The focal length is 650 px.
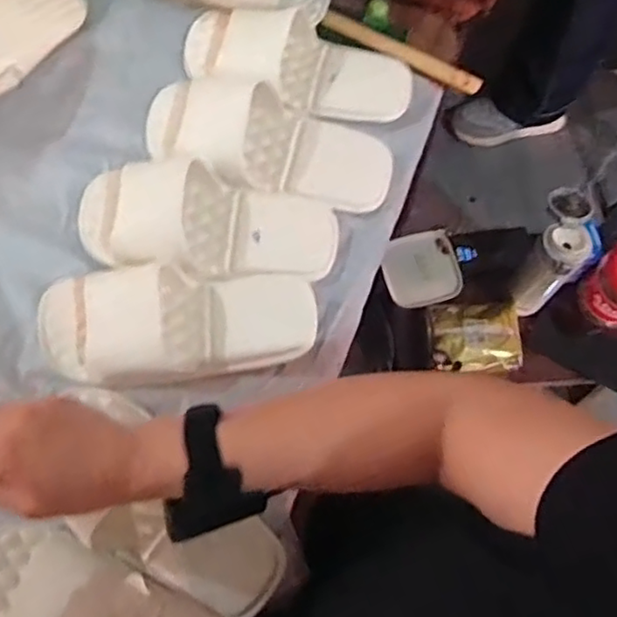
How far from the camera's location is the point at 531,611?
2.020ft

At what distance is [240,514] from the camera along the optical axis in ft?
1.555

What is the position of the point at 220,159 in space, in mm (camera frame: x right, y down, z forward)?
(-79, -134, 588)

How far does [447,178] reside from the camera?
135.0 centimetres

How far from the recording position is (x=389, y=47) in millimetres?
654

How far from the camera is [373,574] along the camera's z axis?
2.175 ft

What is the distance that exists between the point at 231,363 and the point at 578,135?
1.191 m

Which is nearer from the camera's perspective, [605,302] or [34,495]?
[34,495]

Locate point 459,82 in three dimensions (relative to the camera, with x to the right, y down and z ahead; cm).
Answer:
(15.0, -22.5, 64.6)

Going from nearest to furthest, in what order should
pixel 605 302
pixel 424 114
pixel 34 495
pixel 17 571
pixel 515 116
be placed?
pixel 34 495, pixel 17 571, pixel 424 114, pixel 605 302, pixel 515 116

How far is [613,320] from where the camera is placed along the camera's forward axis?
96.1cm

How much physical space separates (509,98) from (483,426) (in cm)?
110.9

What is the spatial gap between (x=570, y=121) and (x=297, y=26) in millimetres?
990

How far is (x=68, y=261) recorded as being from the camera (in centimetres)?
60.5

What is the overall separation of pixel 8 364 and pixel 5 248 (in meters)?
0.111

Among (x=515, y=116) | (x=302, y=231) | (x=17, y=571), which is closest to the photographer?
(x=17, y=571)

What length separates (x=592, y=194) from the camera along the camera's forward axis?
1357 mm

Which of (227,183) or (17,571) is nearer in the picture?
(17,571)

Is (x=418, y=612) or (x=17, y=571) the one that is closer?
(x=17, y=571)

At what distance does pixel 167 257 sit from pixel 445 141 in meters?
0.923

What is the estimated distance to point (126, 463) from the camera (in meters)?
0.419

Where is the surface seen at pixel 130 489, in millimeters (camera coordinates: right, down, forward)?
(-113, 115, 419)

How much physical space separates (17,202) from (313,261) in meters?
0.283
